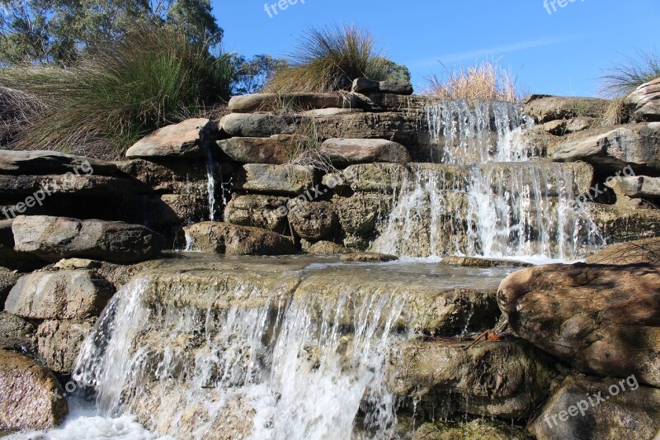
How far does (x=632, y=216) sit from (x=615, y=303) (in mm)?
3375

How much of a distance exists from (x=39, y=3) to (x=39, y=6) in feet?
0.28

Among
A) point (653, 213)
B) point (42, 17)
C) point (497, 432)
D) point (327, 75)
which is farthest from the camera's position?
point (42, 17)

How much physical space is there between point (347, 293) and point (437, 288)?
594mm

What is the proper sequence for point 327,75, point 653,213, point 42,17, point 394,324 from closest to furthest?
point 394,324 < point 653,213 < point 327,75 < point 42,17

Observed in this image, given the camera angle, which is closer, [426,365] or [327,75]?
[426,365]

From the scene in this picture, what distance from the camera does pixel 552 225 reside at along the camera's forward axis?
6066 millimetres

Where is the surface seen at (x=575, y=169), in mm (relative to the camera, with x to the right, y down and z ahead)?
(2632, -540, 6383)

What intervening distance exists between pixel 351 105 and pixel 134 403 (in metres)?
5.15

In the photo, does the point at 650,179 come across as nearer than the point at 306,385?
No

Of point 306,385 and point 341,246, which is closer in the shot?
point 306,385

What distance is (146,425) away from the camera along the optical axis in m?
4.09

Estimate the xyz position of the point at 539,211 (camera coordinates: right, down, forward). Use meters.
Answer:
(2.16, -0.08, 6.11)

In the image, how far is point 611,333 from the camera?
117 inches

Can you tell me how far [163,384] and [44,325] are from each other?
146 cm

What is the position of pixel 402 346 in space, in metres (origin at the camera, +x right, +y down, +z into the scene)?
(0.40, 0.70, 3.30)

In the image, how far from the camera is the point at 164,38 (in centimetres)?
904

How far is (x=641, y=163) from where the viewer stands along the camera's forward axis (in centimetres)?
648

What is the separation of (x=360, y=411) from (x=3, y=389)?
2566 millimetres

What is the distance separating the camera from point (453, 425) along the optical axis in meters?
3.16

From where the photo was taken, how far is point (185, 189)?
7.11 meters

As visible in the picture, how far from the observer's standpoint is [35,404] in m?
4.09

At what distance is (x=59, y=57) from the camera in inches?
574
